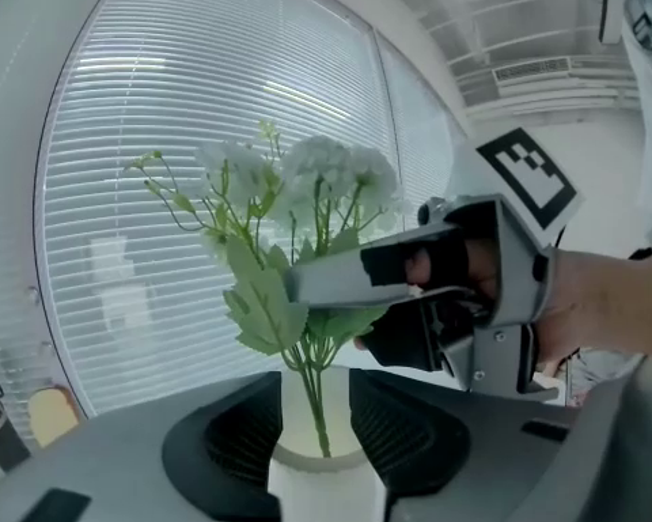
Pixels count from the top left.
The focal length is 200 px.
<question>How far into the scene is the spot at x=440, y=188, counting from the camera?
a. 1215 mm
b. 1980 mm</question>
<answer>a</answer>
<question>How far into the scene is the spot at x=204, y=303, counting from the camera?
a. 208 mm
b. 393 mm</question>
<answer>b</answer>
<question>How far into the scene is the spot at x=393, y=265, counting from the camera?
a. 92 mm
b. 235 mm
c. 375 mm
d. 147 mm</question>
<answer>a</answer>
<question>How far into the scene is the spot at x=429, y=258, counting from the camera?
a. 92 mm
b. 130 mm</question>
<answer>a</answer>
<question>How far into the scene is the spot at x=412, y=216, counting from the camera?
a. 5021 mm
b. 1603 mm
c. 906 mm
d. 2837 mm</question>
<answer>c</answer>
